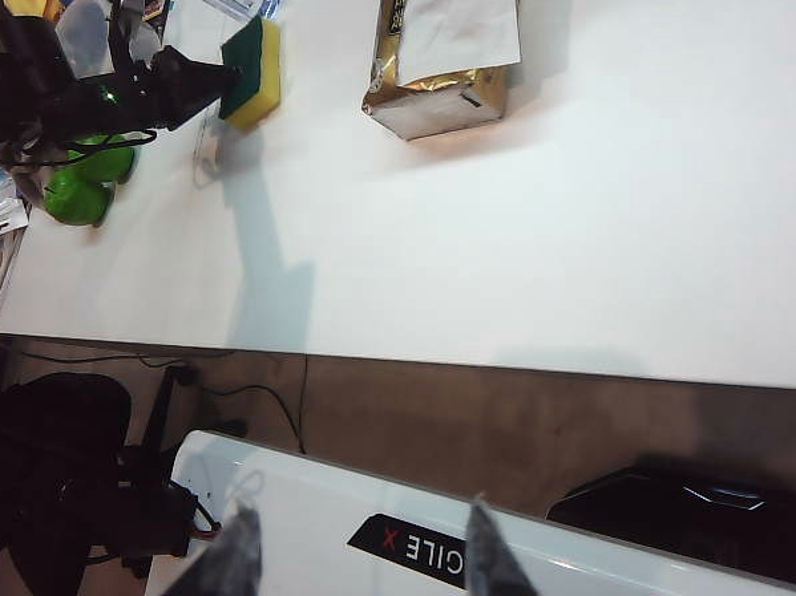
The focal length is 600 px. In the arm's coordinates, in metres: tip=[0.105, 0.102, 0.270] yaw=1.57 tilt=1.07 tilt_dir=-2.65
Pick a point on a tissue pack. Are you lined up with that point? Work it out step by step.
Tissue pack: at (447, 101)
Spot straight below the gripper: (774, 505)
Offset right in the image ≈ -0.152 m
Offset up in the image ≈ 0.257 m
Image right, in the arm's axes = (cos(yaw), sin(yaw)) = (cos(1.57), sin(1.57)) = (0.001, 1.000)
Image up, in the arm's axes = (-sin(yaw), cos(yaw)) = (-1.000, 0.001)
Move = offset right × image right + offset up × image up = -0.152 × (0.001, 1.000) + 0.257 × (-1.000, 0.001) = (-0.257, -0.152) m
Target = tip + move = (0.105, 0.102) + (-0.257, -0.152) = (-0.152, -0.050) m
Distance to move = √((-0.257)² + (-0.152)²) = 0.299 m
Lined up (within 0.02 m)? 0.299 ≥ 0.02, so no
